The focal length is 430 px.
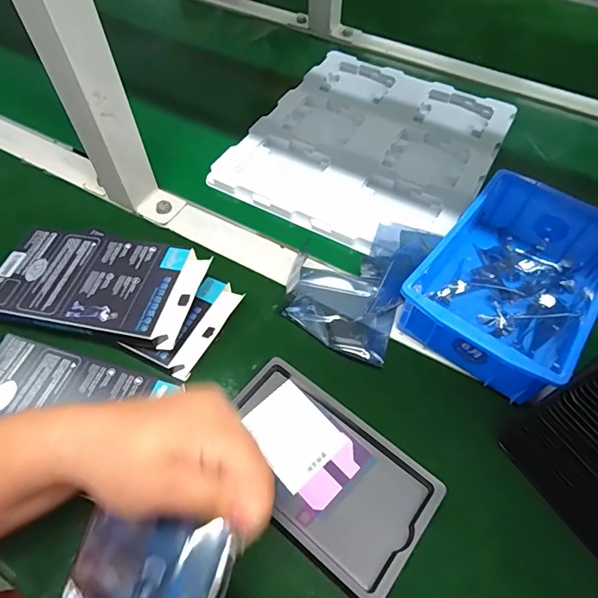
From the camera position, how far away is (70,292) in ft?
1.192

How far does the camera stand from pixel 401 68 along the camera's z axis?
63.3 cm

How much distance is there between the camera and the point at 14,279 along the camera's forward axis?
37.5 centimetres

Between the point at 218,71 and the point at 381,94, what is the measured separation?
0.239m

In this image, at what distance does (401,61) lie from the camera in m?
0.650

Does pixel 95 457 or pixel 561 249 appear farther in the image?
pixel 561 249

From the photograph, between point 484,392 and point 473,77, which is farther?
point 473,77

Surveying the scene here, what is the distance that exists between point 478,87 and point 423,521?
0.569 m

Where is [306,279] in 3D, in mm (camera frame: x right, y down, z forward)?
(7, -19, 419)

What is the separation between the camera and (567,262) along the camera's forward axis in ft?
1.386

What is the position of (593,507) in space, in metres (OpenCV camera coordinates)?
(0.200, 0.142, 0.290)

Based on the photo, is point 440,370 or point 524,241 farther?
point 524,241

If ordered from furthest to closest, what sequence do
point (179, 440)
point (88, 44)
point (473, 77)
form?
point (473, 77) > point (88, 44) > point (179, 440)

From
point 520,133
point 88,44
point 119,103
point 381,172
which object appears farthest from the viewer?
point 520,133

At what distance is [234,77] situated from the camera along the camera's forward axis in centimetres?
61.7

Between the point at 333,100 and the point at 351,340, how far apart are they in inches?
14.62

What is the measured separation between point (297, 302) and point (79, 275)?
0.195m

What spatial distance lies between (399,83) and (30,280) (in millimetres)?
526

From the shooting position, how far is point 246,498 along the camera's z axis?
0.209 m

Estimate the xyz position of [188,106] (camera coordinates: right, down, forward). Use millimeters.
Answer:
(-155, -271, 601)

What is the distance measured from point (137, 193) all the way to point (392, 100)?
35.6 centimetres

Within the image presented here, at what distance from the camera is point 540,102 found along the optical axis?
58.3cm

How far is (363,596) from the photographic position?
0.863ft
